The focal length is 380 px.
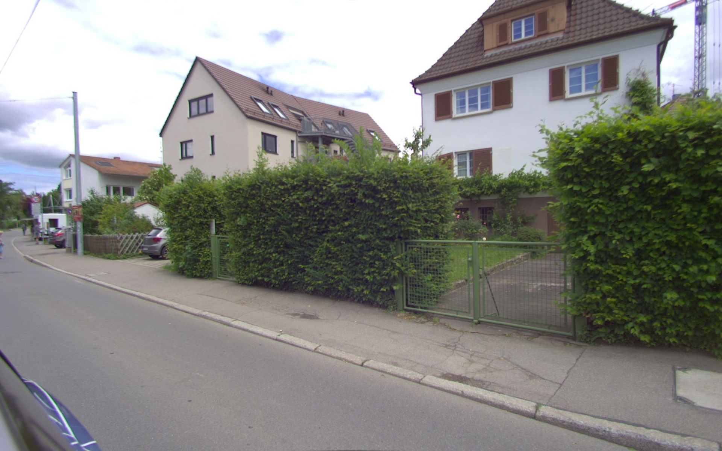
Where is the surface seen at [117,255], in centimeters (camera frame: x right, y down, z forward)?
(-1085, 138, 1710)

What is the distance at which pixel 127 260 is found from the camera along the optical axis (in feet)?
55.9

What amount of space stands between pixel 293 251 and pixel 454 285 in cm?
343

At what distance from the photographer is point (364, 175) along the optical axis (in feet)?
20.7

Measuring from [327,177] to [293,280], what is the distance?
7.54ft

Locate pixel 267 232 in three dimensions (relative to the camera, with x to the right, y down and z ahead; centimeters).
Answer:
(-194, 17, 830)

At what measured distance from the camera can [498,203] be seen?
16.5 meters

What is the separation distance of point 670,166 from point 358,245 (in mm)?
4382

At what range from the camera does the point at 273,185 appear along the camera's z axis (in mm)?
7835

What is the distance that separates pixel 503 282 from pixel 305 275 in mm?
4497

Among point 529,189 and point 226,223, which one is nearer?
point 226,223

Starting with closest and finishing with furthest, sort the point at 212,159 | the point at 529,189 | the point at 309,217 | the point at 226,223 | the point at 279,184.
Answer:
the point at 309,217 → the point at 279,184 → the point at 226,223 → the point at 529,189 → the point at 212,159

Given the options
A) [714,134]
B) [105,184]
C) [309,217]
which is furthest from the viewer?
[105,184]

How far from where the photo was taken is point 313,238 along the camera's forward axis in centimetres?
742

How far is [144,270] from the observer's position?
508 inches

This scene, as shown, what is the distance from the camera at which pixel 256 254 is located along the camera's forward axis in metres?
8.62

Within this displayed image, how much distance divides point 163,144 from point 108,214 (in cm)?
1100

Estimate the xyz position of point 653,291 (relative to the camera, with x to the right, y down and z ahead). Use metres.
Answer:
(3.20, 0.70, 4.03)

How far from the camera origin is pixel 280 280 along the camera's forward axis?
8.17 meters

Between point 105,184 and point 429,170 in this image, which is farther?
point 105,184

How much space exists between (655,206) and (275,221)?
6189 millimetres

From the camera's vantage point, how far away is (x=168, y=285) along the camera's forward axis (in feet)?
32.4
